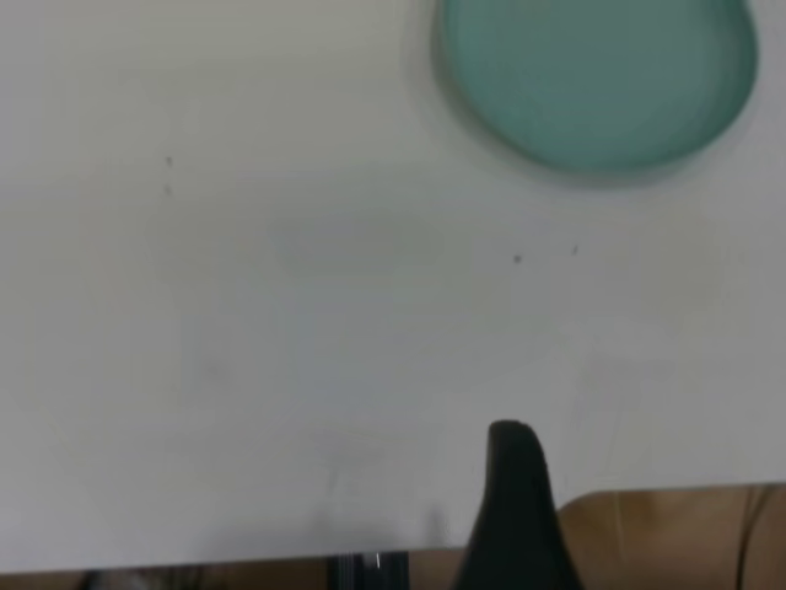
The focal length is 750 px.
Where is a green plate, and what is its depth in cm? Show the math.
Position in the image: (599, 75)
Edge pixels: (455, 88), (752, 88)
Apparent size = 752 - 455 = 297 px
Real size ~ 18.1 cm
Distance from the camera = focal length * real size / apparent size = 750 * 18.1 / 297 = 45.7 cm
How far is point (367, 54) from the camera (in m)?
0.464
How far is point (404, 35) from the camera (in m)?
0.470
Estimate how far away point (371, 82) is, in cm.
45.9
